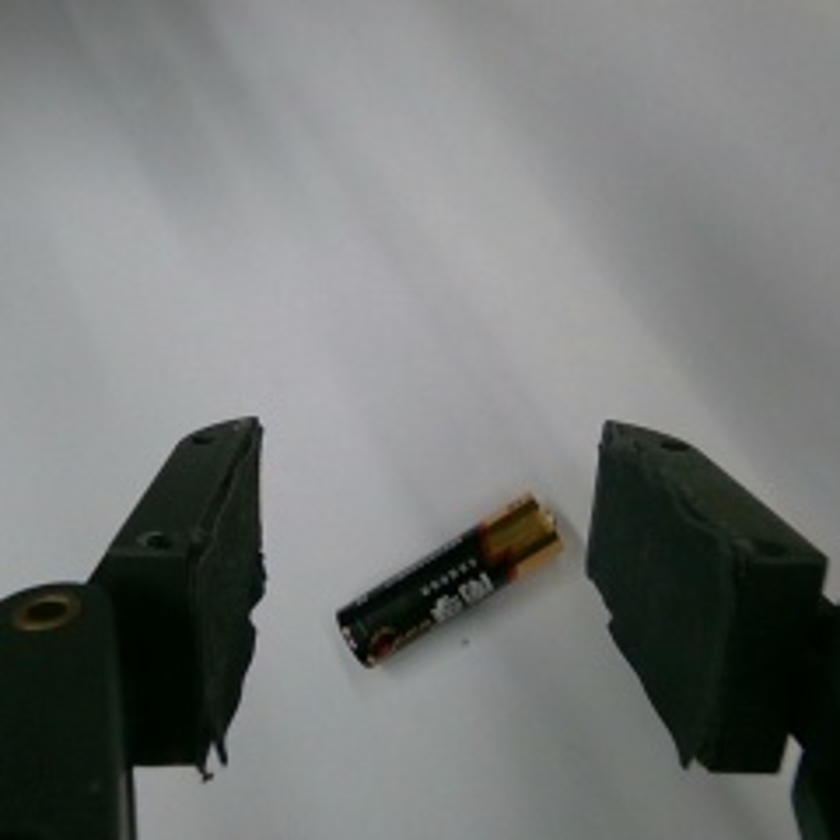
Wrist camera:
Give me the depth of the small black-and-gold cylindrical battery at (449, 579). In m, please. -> 0.152 metres
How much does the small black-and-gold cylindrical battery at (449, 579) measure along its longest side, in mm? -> 48 millimetres
